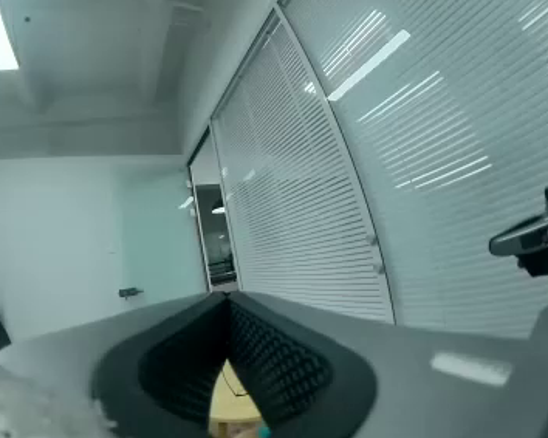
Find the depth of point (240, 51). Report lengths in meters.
Estimated at 1.18 m.

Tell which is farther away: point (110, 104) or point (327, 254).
Point (110, 104) is farther.

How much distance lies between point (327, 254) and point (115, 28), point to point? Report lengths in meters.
Best guess: 2.62 m.

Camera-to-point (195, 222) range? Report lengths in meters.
About 2.43 m.

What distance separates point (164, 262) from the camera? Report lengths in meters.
Roughly 2.19 m.

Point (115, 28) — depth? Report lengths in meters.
About 1.41 m.

